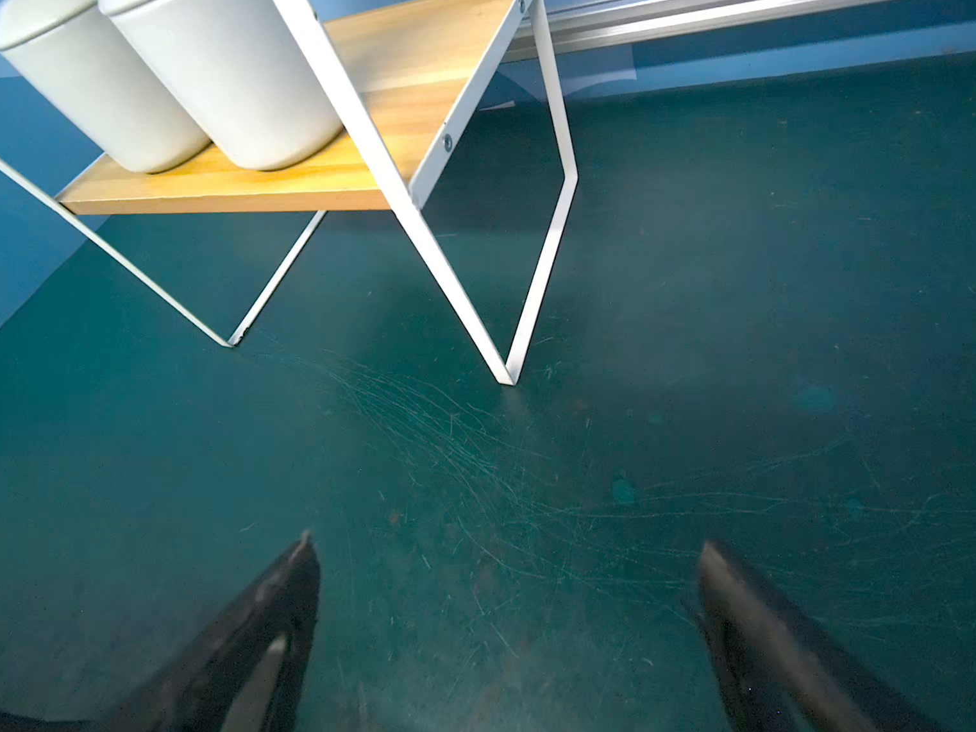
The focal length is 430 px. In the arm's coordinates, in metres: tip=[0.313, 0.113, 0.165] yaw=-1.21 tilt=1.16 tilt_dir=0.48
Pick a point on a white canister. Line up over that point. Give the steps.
White canister: at (53, 36)
Where the gripper would land: (585, 646)
Gap right in the image ≈ -0.213 m
Gap up in the image ≈ 0.218 m
Image right, in the arm's axes = (cos(yaw), sin(yaw)) = (cos(-1.21), sin(-1.21)) = (0.353, -0.936)
Image up, in the arm's axes = (-sin(yaw), cos(yaw)) = (0.936, 0.353)
Move = gap right * image right + gap up * image up = -0.213 * (0.353, -0.936) + 0.218 * (0.936, 0.353) = (0.129, 0.276) m
Goal = tip + move = (0.313, 0.113) + (0.129, 0.276) = (0.442, 0.389) m
Distance to move = sqrt(0.129^2 + 0.276^2) = 0.305 m
Lined up before the move (within 0.02 m)? 0.305 >= 0.02, so no
